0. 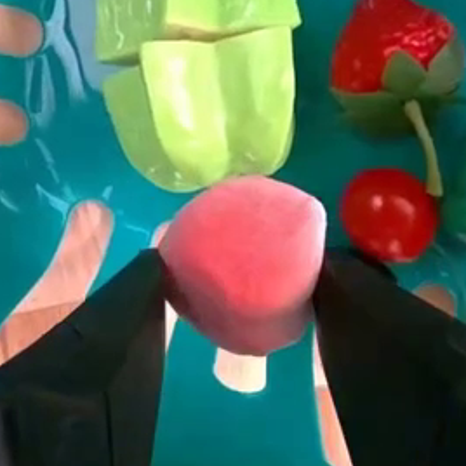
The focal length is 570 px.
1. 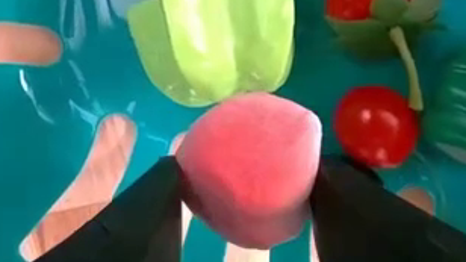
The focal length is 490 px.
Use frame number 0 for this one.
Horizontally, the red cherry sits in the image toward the right.
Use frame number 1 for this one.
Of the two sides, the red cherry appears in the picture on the right.
